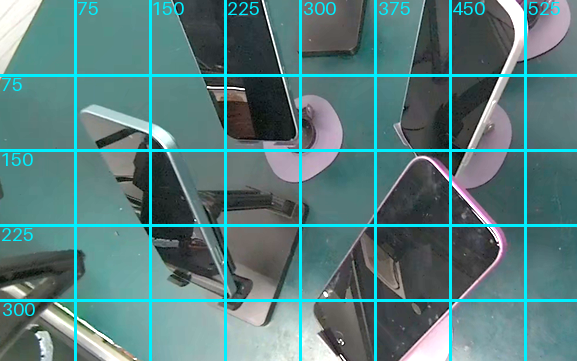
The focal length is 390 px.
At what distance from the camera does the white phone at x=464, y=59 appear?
roughly 8.2in
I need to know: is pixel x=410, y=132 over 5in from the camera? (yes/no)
yes
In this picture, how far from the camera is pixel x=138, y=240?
roughly 18.6in
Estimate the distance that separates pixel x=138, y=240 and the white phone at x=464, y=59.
roughly 15.1in
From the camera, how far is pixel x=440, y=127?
roughly 10.0in
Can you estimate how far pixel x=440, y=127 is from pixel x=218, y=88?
roughly 7.1in
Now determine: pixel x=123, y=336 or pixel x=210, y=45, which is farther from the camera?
pixel x=123, y=336
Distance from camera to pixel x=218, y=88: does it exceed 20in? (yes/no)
no
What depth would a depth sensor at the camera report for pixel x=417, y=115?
roughly 11.0in
